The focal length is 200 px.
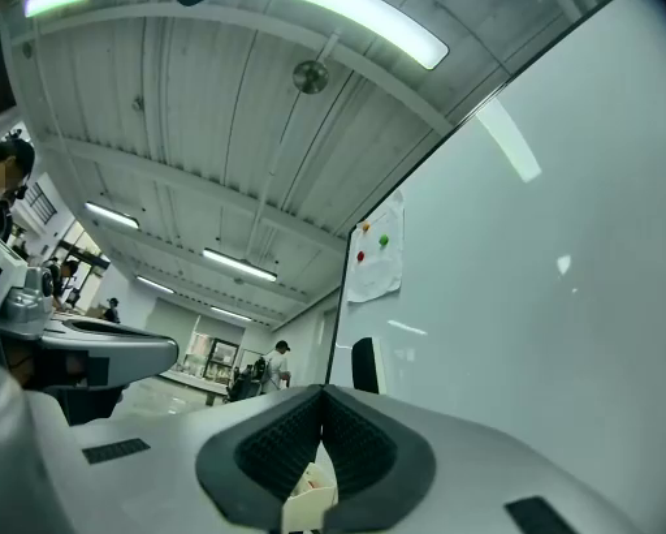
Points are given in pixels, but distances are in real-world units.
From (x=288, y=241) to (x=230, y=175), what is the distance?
1135 millimetres

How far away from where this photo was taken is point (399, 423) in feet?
0.196

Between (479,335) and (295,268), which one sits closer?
(479,335)

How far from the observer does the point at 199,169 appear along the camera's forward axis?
1.831m

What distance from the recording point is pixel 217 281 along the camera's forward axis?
385.3 cm

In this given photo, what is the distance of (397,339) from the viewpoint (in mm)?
317

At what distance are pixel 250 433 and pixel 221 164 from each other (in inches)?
93.03

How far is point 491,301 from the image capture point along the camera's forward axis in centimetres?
20.3

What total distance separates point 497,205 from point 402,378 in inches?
11.68

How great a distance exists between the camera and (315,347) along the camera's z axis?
368.3 centimetres

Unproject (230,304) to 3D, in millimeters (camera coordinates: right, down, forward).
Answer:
(-2356, 827, 4140)

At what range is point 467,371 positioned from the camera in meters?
0.189

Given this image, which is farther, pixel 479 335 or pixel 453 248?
pixel 453 248

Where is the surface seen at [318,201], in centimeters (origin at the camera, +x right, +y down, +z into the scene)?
(-15.9, -71.8, 210.2)

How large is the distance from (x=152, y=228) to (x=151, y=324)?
251.4 centimetres

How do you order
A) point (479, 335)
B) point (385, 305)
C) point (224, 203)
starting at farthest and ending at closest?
point (224, 203) > point (385, 305) > point (479, 335)

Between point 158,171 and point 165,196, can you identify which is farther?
point 165,196

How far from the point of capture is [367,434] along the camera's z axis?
6.3cm

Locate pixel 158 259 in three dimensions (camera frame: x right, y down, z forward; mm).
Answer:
(-3733, -242, 3352)

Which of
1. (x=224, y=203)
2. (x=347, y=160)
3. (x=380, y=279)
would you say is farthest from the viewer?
(x=224, y=203)

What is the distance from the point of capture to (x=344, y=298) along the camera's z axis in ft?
1.861

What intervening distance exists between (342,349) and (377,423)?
1.385ft

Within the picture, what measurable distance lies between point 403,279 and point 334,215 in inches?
77.53
